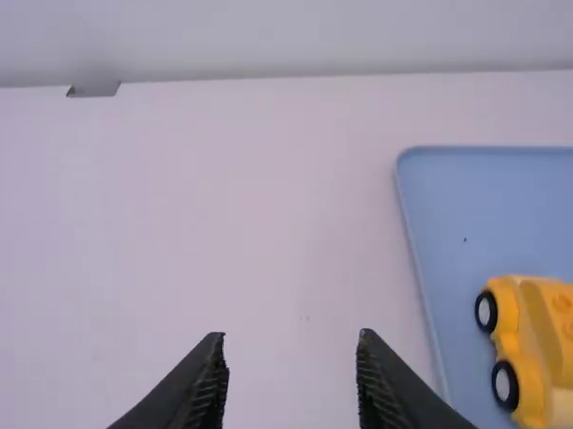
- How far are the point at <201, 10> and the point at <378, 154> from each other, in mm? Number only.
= 286
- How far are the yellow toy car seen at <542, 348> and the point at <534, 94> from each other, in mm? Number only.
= 376
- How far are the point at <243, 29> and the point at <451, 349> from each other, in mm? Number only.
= 434
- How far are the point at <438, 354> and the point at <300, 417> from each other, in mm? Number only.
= 100
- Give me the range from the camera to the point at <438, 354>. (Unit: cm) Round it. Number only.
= 25
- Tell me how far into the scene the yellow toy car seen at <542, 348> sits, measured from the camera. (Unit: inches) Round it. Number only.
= 8
